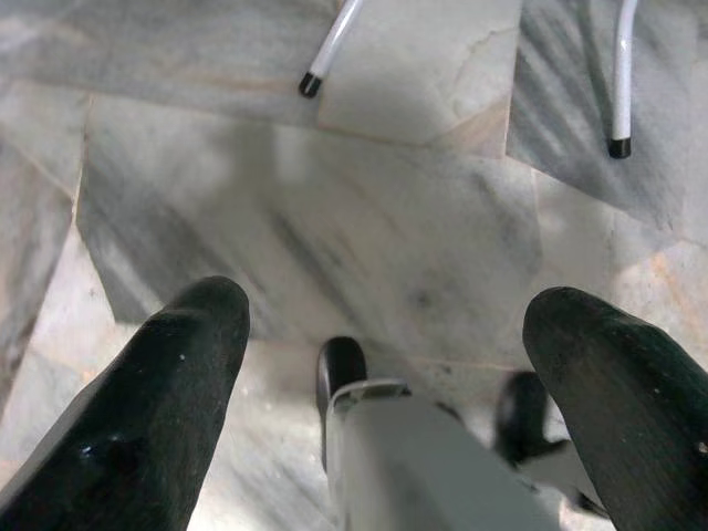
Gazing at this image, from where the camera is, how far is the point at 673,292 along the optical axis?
0.709m

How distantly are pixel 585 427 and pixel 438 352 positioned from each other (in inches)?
22.62

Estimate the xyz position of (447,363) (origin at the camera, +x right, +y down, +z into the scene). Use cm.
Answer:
(12.4, 13.9, 64.0)

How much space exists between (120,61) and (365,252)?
0.447 m

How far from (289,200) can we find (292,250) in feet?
0.235

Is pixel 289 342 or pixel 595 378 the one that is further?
pixel 289 342

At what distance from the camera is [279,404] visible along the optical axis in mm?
610

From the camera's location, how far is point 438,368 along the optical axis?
638 mm

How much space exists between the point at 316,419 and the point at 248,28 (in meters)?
0.571

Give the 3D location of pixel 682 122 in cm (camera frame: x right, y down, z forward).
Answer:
(53.0, -23.6, 74.2)

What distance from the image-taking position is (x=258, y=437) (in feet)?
1.975

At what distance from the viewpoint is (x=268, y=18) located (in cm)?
66.4

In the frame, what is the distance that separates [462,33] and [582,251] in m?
0.386

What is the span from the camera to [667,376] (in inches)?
2.51

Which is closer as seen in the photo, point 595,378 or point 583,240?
point 595,378

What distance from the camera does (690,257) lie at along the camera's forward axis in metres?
0.720

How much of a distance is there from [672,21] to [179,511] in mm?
988

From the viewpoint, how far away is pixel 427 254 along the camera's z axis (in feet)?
2.154

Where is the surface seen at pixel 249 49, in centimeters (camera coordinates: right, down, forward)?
(-16.2, -31.7, 65.8)

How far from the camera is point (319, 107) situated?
0.660 m

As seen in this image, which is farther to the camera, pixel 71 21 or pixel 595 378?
pixel 71 21
